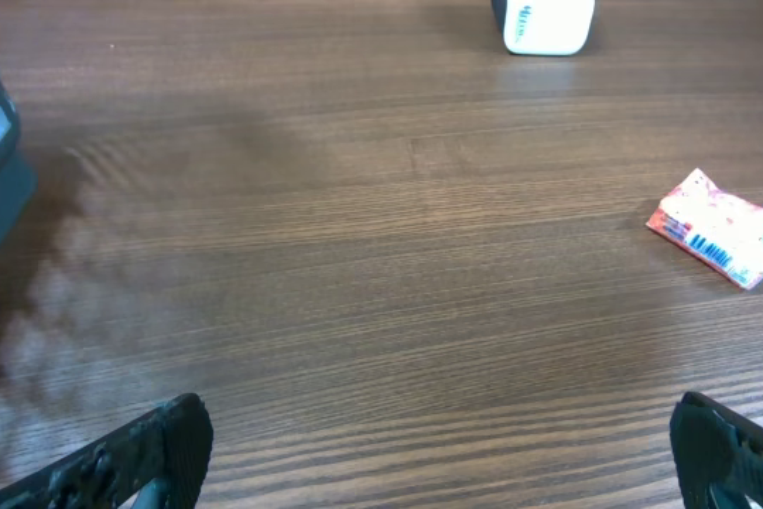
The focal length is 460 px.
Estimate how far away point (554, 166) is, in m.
0.360
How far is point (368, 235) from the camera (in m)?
0.299
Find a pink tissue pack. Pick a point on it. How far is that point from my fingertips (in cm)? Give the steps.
Where the fingertips would meet: at (441, 418), depth: about 9.5 cm
Pink tissue pack: at (722, 228), depth: about 28.8 cm
Ahead = object depth - fingertip depth = 28.8 - 9.5 = 19.3 cm
Right of the fingertips: about 17.5 cm
Down from the fingertips: about -5.1 cm
Straight-line distance = sqrt(ahead^2 + right^2 + down^2) = sqrt(19.3^2 + 17.5^2 + (-5.1)^2) = 26.5 cm
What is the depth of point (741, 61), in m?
0.511
